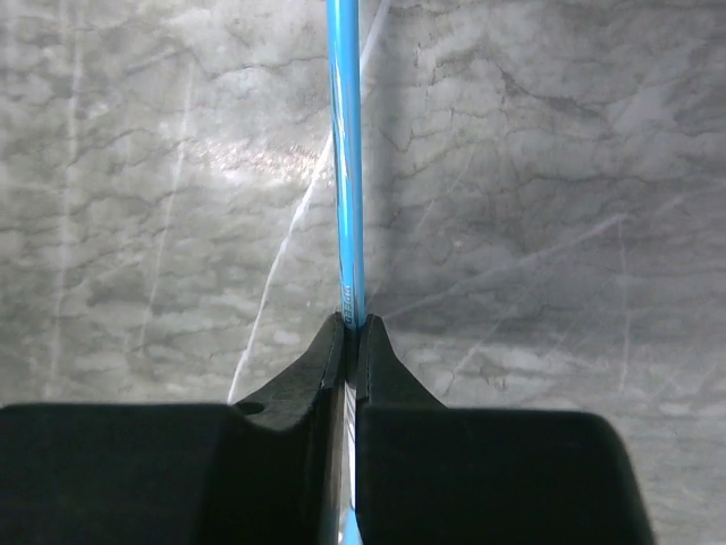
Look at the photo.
> I need to know if the spot at <260, 189> is closer than 30 cm to the camera. Yes or no?
yes
> 6 cm — is the spot at <192, 124> closer than that to the camera? Yes or no?
no
> depth check: the spot at <328, 203> beyond the spot at <520, 78>? Yes or no?
yes
> Less than 10 cm between the lens and the spot at <405, 156>? Yes or no?
no
> Give me the range from the camera to the spot at <383, 106>. I need it in centimetres.
12.0 cm
> Quick check: how far is the spot at <260, 189> from the spot at <520, 78>, in centimetres?
8.0 cm
> Would you say the spot at <438, 27> sits under 6.5 cm away from the camera? Yes or no?
no
> If I drew a straight line from the spot at <438, 27> to the spot at <405, 156>, how long would it be, in centimetres?
3.3 cm
